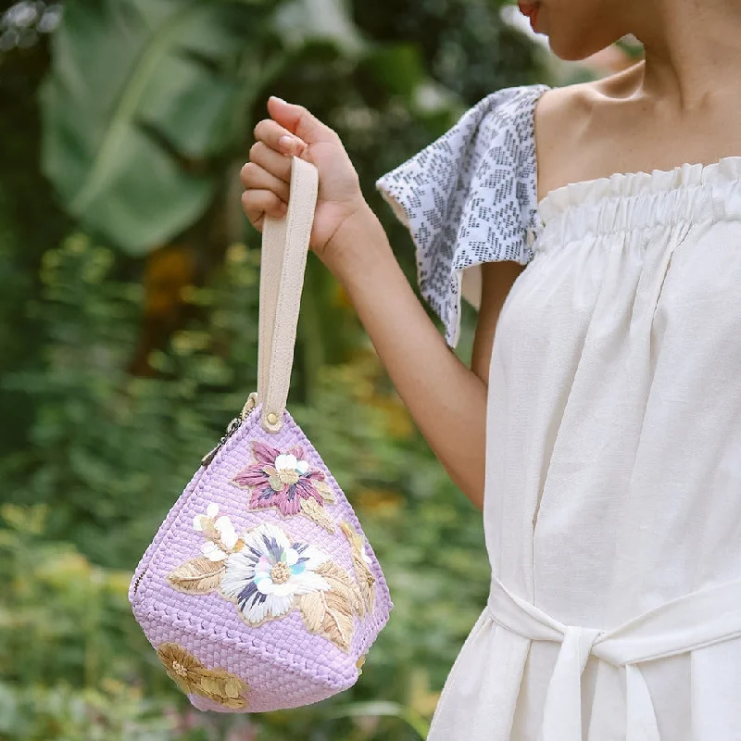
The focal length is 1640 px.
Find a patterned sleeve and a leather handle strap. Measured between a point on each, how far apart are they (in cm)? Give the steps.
Patterned sleeve: at (470, 200), depth ≈ 131.9 cm
Leather handle strap: at (283, 292), depth ≈ 122.2 cm
Difference in the image plane ≈ 16.6 cm
Depth difference = 131.9 - 122.2 = 9.7 cm
Total distance = √(difference in the image plane² + depth difference²) = √(16.6² + 9.7²) = 19.2 cm
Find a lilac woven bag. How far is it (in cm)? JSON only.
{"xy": [262, 535], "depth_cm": 115.9}
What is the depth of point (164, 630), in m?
1.145
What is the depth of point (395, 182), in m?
1.362
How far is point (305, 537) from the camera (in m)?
1.174
